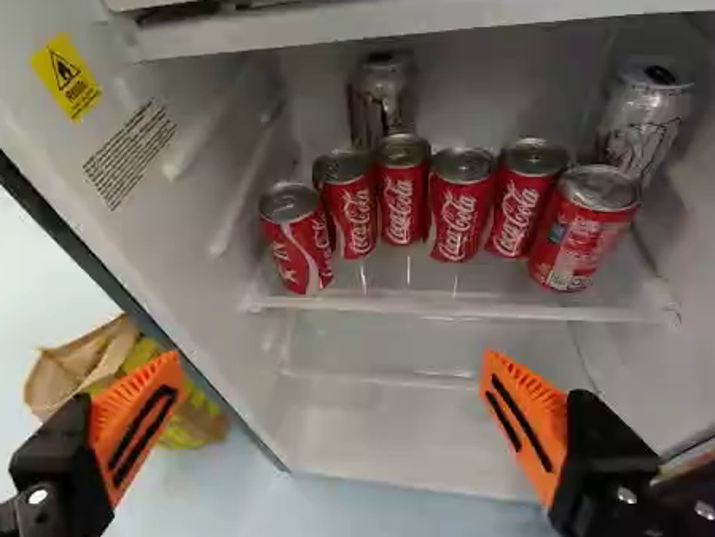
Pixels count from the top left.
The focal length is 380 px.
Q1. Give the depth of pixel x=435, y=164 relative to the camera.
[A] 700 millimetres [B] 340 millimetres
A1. B

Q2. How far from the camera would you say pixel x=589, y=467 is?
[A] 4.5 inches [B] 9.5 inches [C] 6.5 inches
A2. A

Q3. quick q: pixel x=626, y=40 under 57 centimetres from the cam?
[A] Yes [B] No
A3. A

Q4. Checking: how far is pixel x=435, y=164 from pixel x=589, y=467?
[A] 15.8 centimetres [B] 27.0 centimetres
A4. B

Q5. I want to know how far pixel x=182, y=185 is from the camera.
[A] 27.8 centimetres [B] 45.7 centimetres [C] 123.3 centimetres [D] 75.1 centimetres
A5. A

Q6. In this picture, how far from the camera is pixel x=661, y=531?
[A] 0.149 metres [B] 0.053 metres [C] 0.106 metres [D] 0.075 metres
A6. C

